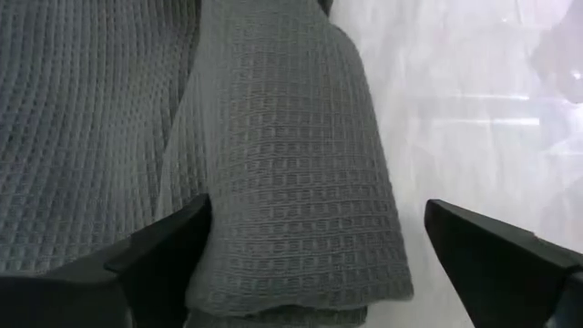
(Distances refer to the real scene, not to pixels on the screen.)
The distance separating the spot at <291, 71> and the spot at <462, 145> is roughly 0.093 metres.
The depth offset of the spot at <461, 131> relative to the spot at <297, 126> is 0.047 metres.
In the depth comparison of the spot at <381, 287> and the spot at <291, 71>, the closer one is the spot at <381, 287>.
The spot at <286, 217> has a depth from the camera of 0.084 metres.
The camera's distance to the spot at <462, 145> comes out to 0.141 metres.
